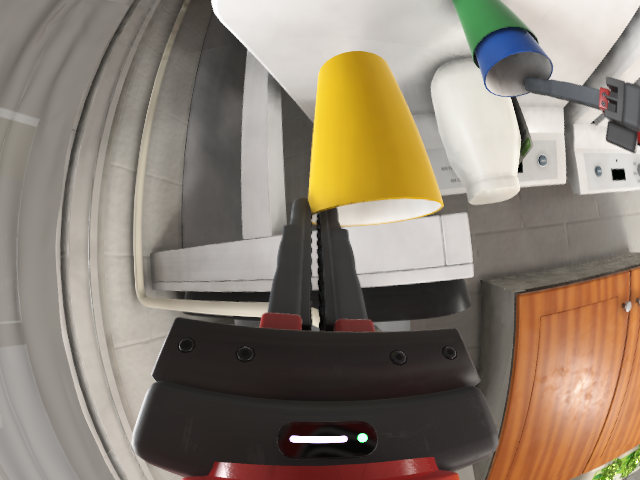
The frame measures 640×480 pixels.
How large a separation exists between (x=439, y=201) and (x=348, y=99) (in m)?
0.080

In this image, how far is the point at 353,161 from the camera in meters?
0.129

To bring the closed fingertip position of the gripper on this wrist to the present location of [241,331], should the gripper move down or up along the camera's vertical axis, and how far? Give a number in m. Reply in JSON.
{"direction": "down", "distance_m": 0.042}

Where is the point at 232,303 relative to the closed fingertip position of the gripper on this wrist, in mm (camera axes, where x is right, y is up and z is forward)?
(-129, -116, 201)

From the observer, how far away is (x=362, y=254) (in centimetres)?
36.1

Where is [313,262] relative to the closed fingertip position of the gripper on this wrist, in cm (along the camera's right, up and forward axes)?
(-0.6, -5.3, 21.8)

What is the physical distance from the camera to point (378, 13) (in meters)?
0.251

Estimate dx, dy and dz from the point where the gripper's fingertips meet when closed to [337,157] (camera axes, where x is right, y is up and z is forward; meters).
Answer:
(0.013, 0.025, -0.033)

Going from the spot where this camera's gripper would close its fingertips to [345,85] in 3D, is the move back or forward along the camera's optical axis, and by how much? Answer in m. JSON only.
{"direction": "back", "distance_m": 0.026}

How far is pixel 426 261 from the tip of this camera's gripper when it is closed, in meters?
0.225

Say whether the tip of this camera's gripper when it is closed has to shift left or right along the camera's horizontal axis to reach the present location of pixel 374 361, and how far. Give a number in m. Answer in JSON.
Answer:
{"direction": "right", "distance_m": 0.017}

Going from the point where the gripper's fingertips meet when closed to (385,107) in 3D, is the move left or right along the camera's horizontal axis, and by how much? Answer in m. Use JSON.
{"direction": "right", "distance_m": 0.042}

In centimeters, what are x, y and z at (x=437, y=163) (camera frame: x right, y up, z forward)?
(29.1, 19.0, 57.4)

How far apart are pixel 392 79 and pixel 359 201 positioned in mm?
99

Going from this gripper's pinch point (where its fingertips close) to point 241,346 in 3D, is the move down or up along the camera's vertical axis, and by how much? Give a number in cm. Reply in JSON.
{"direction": "down", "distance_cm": 4.5}

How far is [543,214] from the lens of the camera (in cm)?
68.9

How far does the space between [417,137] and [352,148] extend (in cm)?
4.4

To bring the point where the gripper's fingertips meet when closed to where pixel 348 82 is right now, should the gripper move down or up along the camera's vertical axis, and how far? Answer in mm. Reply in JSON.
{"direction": "up", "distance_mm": 80}

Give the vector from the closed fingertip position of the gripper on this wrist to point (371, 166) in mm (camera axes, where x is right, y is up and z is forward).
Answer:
(30, 18, -42)

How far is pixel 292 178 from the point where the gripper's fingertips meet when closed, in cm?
90.7
